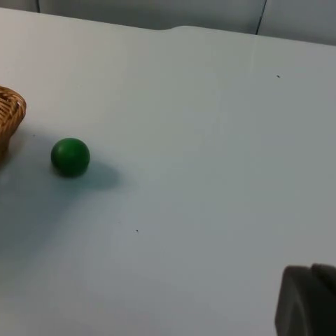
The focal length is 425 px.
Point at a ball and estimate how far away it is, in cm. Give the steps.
Location: (70, 157)
Edges: (50, 158), (89, 158)
Size in the image = 89 - 50 = 39 px
Actual size ≈ 4.4 cm
Distance from the camera = focal length × actual size / size in the image = 425 × 4.4 / 39 = 47.9 cm
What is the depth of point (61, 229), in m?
0.455
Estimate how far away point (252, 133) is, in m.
0.576
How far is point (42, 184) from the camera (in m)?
0.493
